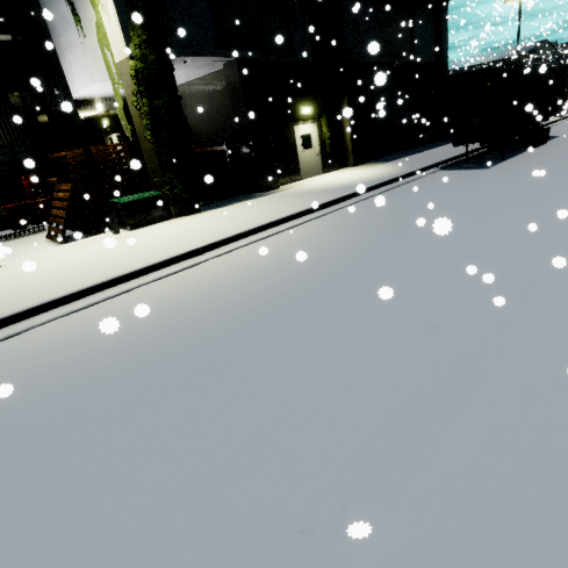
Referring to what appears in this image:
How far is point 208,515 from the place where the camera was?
2.90 meters

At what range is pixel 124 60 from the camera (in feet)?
37.8

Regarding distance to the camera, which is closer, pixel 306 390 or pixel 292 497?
pixel 292 497

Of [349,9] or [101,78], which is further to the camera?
[349,9]

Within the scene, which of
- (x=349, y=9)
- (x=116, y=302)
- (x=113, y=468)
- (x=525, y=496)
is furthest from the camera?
(x=349, y=9)

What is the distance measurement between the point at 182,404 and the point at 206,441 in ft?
2.26

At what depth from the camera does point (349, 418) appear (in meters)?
3.47

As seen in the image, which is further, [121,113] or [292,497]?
[121,113]

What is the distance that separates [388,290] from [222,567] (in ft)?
9.59

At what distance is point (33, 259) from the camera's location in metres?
10.9

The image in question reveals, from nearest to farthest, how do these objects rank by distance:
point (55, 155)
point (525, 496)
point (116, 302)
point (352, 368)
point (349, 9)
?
point (525, 496), point (352, 368), point (116, 302), point (55, 155), point (349, 9)

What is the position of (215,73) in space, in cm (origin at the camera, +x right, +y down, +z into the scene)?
(-279, -876, 1561)

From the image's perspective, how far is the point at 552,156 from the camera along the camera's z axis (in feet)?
47.4

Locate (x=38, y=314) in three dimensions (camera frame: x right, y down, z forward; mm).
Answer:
(-4459, 546, 7289)

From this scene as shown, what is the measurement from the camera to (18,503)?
3.39 metres

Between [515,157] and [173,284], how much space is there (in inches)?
623

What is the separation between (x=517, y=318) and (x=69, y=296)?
7.68m

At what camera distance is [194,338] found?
5.51 m

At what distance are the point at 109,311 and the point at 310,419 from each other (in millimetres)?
4908

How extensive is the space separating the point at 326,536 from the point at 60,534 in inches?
79.9

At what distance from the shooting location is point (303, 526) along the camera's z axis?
8.70 ft

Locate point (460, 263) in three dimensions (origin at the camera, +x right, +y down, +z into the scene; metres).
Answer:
(3.10, -0.37, 6.23)

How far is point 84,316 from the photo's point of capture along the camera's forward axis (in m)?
7.04
